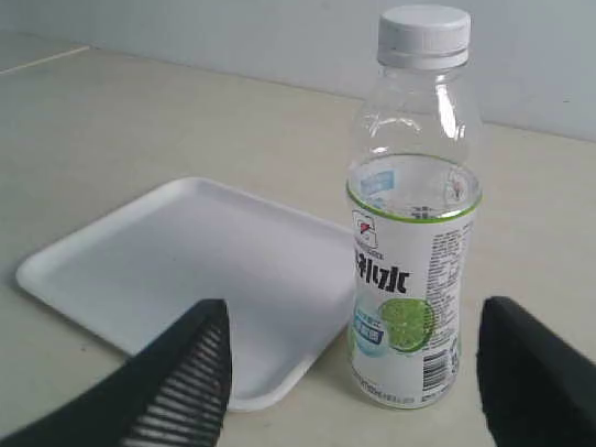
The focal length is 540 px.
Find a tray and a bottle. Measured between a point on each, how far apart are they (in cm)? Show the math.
Tray: pixel (165, 263), depth ≈ 44.7 cm
Bottle: pixel (411, 240), depth ≈ 26.6 cm
Gap in the image plane ≈ 18.5 cm
Depth gap = 44.7 − 26.6 = 18.1 cm
Straight-line distance = √(gap in the image plane² + depth gap²) = √(18.5² + 18.1²) = 25.9 cm
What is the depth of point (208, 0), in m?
0.78
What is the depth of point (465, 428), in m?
0.32
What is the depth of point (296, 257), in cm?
45.1
